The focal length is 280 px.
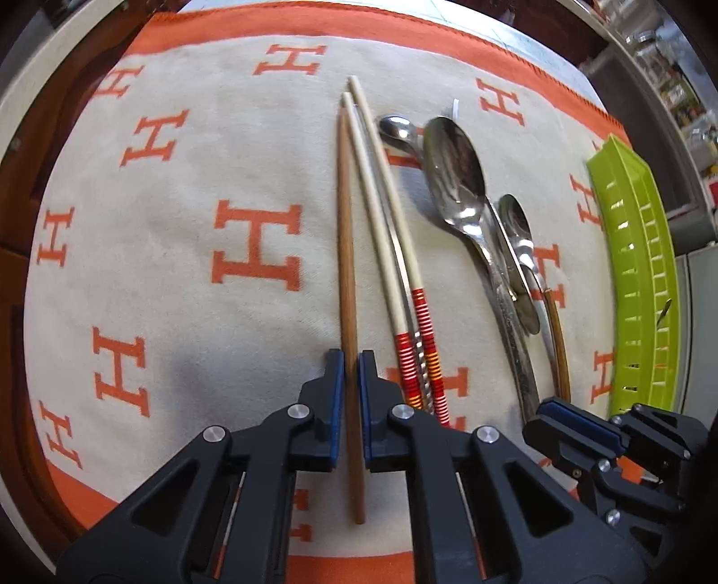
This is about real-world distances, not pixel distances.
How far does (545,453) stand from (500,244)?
11.5 cm

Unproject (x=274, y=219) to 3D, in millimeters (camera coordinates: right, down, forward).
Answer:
(-37, -30, 128)

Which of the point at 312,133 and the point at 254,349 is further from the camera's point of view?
the point at 312,133

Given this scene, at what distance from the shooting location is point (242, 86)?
139 millimetres

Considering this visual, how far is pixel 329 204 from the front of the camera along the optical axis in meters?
0.133

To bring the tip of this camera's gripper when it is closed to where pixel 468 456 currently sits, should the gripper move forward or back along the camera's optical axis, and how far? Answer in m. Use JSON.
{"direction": "back", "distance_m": 0.069}

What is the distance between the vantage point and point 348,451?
115 millimetres

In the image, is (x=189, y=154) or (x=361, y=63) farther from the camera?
(x=361, y=63)

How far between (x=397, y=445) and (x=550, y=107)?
309 millimetres

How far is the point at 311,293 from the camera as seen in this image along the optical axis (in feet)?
0.410

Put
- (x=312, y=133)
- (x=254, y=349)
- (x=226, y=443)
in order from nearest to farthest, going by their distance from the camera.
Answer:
(x=226, y=443), (x=254, y=349), (x=312, y=133)

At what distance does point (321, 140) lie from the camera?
5.43 inches

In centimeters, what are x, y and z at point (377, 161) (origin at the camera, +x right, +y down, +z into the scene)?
(1.4, -6.5, 13.9)

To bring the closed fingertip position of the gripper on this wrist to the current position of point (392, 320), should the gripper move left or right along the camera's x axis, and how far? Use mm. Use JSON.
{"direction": "right", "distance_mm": 19}

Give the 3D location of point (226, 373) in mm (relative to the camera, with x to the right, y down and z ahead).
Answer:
(-58, 42, 114)

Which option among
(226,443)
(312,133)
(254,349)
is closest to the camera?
(226,443)

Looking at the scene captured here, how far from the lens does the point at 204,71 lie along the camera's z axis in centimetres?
13.7

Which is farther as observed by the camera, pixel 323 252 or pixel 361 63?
pixel 361 63

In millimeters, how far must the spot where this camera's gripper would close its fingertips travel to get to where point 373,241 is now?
55

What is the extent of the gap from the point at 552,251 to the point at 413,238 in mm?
104

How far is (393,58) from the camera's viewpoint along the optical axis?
0.158 metres

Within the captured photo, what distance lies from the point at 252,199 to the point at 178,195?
45mm

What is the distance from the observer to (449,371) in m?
0.127

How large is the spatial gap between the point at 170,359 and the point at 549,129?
322 millimetres

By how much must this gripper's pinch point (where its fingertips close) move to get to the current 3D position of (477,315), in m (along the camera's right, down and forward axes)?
(0.066, -0.018, 0.003)

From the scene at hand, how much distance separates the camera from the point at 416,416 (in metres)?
0.074

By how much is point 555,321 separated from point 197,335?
194 millimetres
